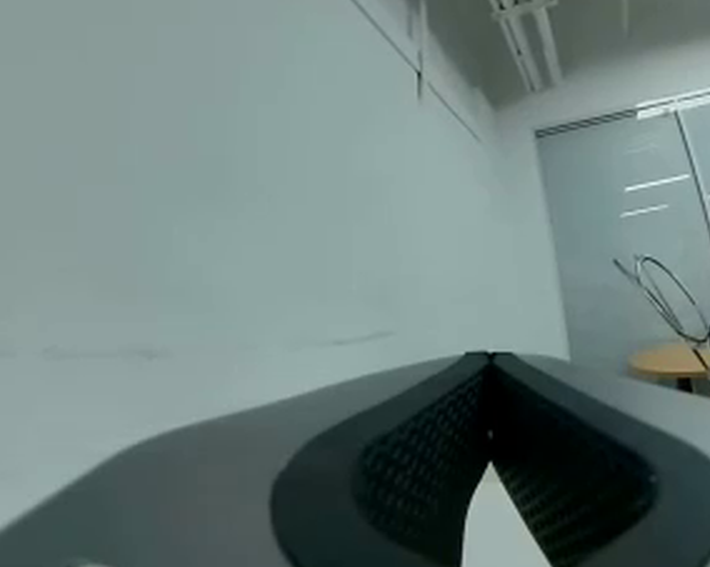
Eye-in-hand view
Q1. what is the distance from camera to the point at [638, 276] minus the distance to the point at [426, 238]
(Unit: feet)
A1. About 1.7 ft

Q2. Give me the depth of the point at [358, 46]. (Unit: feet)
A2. About 3.6 ft

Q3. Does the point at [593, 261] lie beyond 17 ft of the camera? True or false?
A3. False

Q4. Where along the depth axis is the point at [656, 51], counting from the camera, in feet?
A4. About 5.7 ft

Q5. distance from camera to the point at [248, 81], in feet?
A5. About 2.5 ft

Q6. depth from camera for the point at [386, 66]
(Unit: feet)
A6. About 4.0 ft

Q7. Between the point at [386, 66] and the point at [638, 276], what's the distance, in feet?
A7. About 6.3 ft

